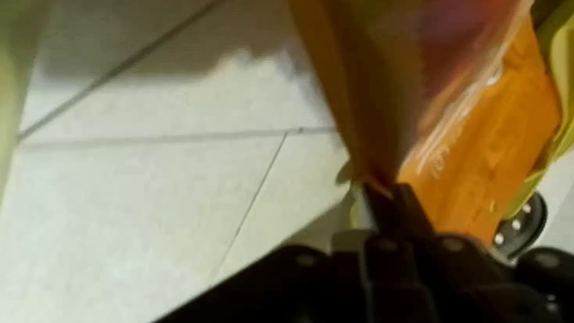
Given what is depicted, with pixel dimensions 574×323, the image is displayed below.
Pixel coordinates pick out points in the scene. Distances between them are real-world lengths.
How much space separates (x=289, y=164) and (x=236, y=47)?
0.08 m

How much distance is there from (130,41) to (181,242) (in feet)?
0.34

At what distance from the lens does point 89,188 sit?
0.585 feet

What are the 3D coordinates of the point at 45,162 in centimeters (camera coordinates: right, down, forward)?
(-6.8, 0.0, 16.1)

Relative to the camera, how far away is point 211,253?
0.25 m

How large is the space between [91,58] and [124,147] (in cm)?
3.7

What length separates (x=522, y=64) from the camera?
24.1 centimetres

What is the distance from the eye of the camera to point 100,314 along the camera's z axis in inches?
8.90

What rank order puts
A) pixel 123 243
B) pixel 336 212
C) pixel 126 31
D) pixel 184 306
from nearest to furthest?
pixel 184 306 → pixel 126 31 → pixel 123 243 → pixel 336 212

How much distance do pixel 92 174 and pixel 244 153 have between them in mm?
64

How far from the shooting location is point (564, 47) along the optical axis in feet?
0.83

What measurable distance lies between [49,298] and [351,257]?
0.12 m

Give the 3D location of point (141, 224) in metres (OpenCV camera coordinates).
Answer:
(-0.053, 0.023, 0.206)

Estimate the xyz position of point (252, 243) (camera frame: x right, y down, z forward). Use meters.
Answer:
(-0.016, 0.039, 0.272)

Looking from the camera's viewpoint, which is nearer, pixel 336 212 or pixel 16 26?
pixel 16 26

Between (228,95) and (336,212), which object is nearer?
(228,95)

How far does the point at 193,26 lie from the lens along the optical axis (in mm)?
165

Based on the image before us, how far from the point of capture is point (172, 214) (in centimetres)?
21.6

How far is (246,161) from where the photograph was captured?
0.743 feet

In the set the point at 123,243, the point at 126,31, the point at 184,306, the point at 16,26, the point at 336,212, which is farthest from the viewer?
the point at 336,212

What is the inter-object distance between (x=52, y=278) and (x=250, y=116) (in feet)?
0.29

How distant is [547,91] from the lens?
0.828 feet

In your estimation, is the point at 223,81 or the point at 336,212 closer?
the point at 223,81
